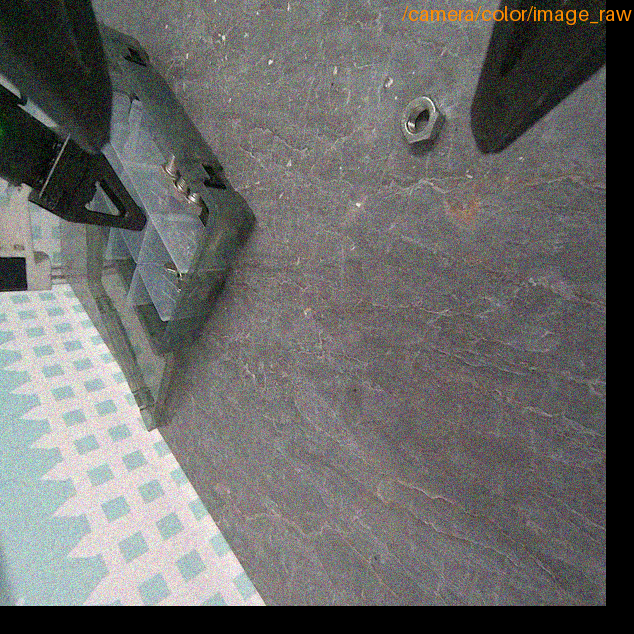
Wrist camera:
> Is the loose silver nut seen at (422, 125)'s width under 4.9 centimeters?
Yes.
